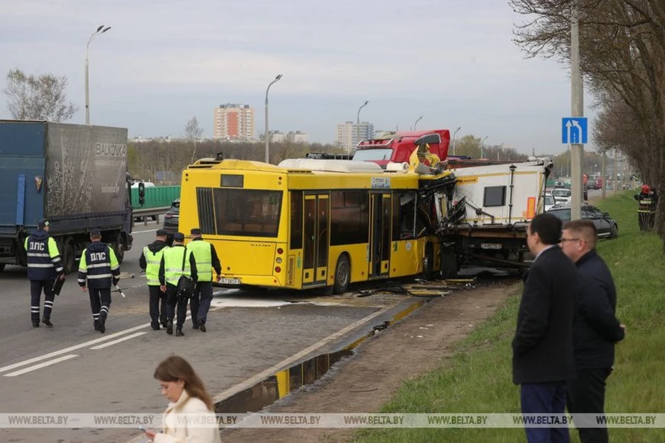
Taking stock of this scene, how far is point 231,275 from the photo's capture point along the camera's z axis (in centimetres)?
1986

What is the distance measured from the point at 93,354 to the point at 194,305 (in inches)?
105

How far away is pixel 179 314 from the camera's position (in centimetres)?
1543

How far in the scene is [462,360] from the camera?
12.4 m

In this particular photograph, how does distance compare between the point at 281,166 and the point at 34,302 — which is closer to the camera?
the point at 34,302

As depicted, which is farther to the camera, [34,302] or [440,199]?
[440,199]

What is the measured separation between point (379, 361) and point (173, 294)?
3.92m

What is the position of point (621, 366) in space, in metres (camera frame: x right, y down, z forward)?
(2.86, 1.44, 9.77)

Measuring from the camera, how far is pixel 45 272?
16.0 metres

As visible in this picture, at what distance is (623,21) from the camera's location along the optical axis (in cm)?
2750

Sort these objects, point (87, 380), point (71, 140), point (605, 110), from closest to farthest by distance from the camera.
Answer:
1. point (87, 380)
2. point (71, 140)
3. point (605, 110)

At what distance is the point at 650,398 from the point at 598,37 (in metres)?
24.2

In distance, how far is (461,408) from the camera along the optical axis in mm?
8828

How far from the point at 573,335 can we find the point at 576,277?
54 cm

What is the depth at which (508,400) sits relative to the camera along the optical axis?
8945 millimetres

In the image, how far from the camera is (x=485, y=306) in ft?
64.9

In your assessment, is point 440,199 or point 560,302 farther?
point 440,199

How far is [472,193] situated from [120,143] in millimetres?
9836

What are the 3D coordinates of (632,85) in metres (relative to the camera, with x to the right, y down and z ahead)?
(12.88, -5.84, 42.31)

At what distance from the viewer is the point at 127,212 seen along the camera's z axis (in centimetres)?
2784

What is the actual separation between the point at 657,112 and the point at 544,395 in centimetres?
3041

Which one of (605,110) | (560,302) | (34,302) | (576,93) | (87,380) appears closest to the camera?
(560,302)

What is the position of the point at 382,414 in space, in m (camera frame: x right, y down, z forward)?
(0.48, 1.86, 9.48)
